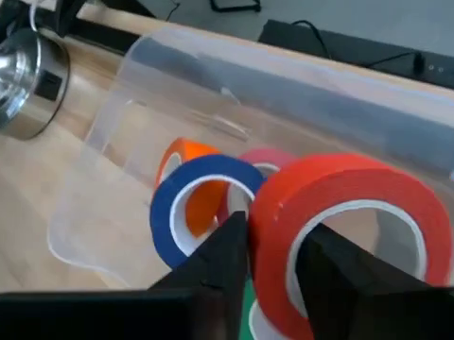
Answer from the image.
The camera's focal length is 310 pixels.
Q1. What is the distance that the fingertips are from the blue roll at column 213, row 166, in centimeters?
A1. Around 4.6 cm to the blue roll at column 213, row 166.

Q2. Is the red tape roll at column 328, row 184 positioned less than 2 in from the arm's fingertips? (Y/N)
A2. Y

